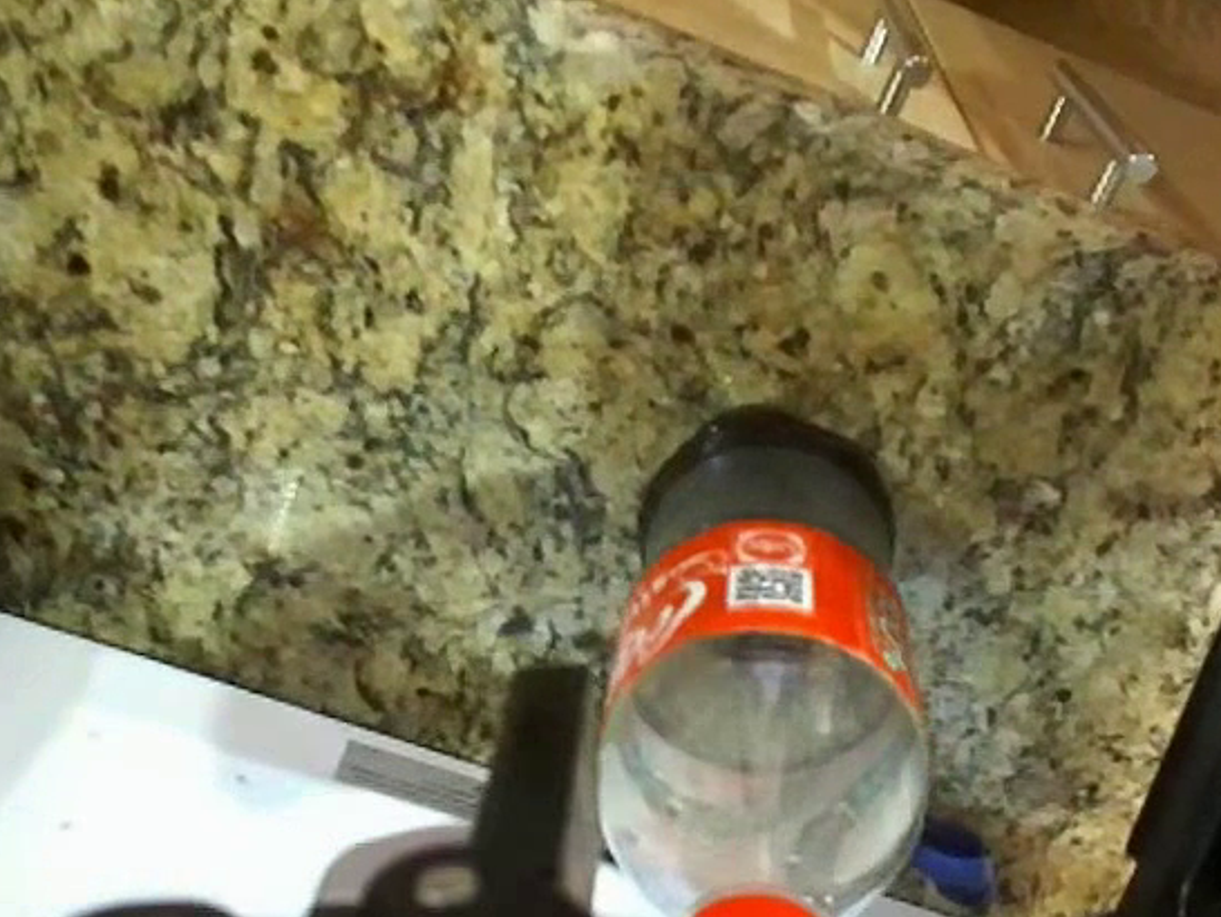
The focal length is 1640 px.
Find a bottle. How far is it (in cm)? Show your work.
Pixel: (765, 723)
Opposite edges: (614, 653), (917, 683)
Size in pixels = √((917 - 614)² + (683 - 653)²) = 304 px
True size ≈ 6.6 cm
Depth = focal length × true size / size in pixels = 1640 × 6.6 / 304 = 35.6 cm
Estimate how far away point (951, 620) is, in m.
0.500
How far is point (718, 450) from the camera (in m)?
0.438
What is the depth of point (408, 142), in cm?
44.0
